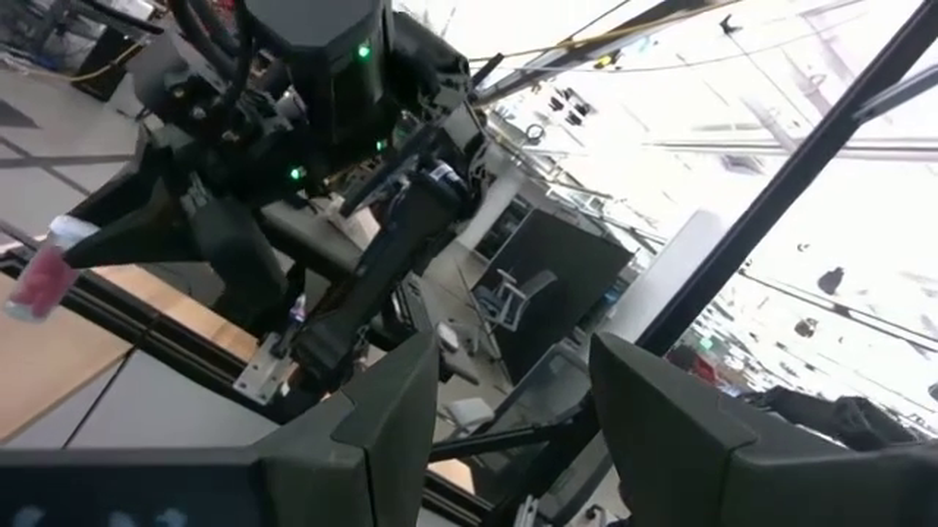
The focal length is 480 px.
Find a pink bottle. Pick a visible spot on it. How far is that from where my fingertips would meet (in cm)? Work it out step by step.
Where the fingertips would meet: at (517, 351), depth: about 11.0 cm
Pink bottle: at (47, 278), depth: about 26.9 cm
Ahead = object depth - fingertip depth = 26.9 - 11.0 = 15.9 cm
Right of the fingertips: about -25.4 cm
Down from the fingertips: about -1.3 cm
Total distance = sqrt(ahead^2 + right^2 + down^2) = sqrt(15.9^2 + (-25.4)^2 + (-1.3)^2) = 30.0 cm
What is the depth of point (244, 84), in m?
0.25
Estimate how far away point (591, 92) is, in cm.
444.1
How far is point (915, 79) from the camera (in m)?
0.62
